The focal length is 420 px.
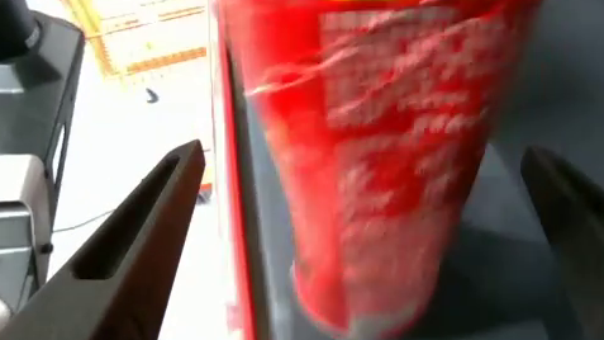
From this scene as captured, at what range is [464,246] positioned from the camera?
0.675ft

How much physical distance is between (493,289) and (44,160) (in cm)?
37.8

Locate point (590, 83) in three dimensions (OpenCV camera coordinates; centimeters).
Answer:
(20.2, -6.1, 27.2)

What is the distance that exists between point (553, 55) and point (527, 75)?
3.5cm

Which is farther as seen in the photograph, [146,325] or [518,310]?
[518,310]

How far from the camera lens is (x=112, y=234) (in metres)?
0.09

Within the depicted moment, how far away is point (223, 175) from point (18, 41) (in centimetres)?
31.9

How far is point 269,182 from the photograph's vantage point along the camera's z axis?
23.3cm

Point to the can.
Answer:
(376,169)

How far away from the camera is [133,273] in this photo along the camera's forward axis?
0.268 feet

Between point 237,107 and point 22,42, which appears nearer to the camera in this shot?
point 237,107

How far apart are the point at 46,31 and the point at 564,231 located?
51.5cm

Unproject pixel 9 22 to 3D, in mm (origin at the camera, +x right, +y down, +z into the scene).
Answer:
(-273, -139, 409)

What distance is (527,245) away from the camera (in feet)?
0.67

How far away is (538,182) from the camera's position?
107 millimetres

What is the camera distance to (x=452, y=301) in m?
0.19

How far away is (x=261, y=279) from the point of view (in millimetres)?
202

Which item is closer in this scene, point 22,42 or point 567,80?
point 567,80
